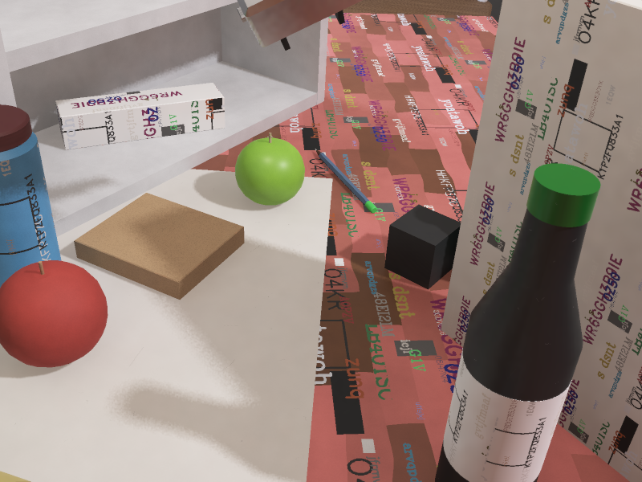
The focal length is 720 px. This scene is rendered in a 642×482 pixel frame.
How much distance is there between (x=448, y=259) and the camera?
645 millimetres

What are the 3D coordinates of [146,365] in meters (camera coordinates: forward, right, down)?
(0.541, -0.132, 0.094)

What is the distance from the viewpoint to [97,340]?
20.74 inches

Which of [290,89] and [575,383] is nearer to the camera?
[575,383]

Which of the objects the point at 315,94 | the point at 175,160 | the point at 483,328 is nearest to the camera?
the point at 483,328

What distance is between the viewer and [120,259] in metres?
0.616

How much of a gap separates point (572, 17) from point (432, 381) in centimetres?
27.6

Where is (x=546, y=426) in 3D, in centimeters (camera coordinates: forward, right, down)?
(39.0, 12.3, 10.1)

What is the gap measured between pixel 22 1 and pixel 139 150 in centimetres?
18.9

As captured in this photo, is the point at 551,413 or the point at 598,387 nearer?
the point at 551,413

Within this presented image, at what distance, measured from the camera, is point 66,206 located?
687 millimetres

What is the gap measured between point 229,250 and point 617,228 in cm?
34.9

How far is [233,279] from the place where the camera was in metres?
0.631

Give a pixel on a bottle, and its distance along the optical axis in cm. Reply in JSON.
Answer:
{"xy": [522, 341], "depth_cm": 35.8}

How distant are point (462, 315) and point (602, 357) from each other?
0.406 feet

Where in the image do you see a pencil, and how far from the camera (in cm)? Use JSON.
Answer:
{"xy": [347, 182], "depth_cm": 76.9}

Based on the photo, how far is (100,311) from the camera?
52.1 centimetres

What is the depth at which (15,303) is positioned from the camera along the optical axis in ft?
1.616

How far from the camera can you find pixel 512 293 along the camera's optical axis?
1.173 feet
